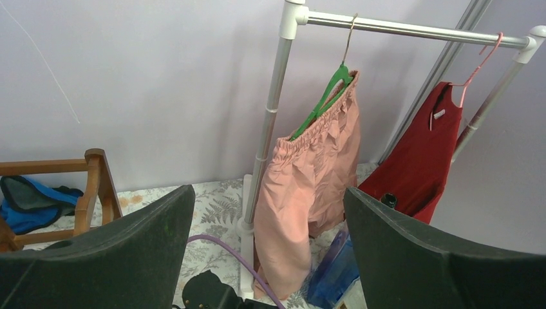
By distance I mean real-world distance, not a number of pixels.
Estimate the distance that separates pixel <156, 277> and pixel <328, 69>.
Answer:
Roughly 70.3 cm.
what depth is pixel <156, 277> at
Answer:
Close to 10.1 cm.
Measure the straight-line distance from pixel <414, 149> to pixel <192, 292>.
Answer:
They're about 57.9 cm apart.
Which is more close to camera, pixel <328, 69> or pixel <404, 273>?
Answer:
The nearer one is pixel <404, 273>.
